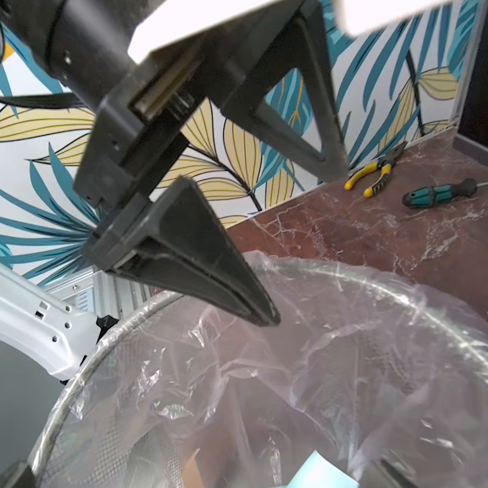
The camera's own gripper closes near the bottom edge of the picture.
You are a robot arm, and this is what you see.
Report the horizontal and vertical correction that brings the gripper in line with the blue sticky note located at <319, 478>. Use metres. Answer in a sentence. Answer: The alignment correction needed for the blue sticky note located at <319, 478> in the gripper's frame is 0.104 m right and 0.179 m down.
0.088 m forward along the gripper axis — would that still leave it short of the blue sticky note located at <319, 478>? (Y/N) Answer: Y.
